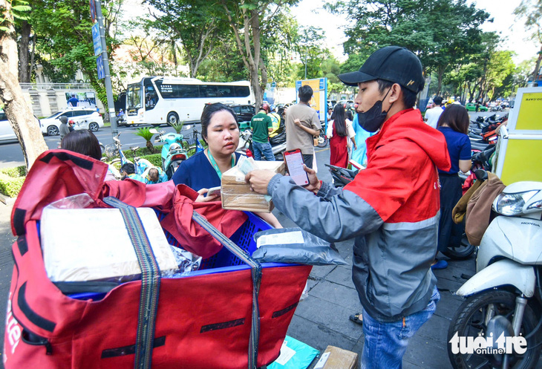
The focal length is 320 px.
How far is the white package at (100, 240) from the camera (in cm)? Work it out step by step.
Opposite edges: (41, 245), (168, 242)
Actual size ~ 36.8 cm
Size in pixels = sqrt((168 - 41)**2 + (245 - 242)**2) = 127 px
Distance from the camera = focal length * actual size / size in pixels = 320 * 36.8 / 127 = 92.7 cm
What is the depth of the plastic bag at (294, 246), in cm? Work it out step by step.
Opposite edges: (252, 256), (346, 262)
Actual size ~ 37.5 cm
Size in pixels = sqrt((346 - 252)**2 + (262 - 256)**2) = 94 px
Distance from the camera = focal length * actual size / size in pixels = 320 * 37.5 / 94 = 127.7 cm
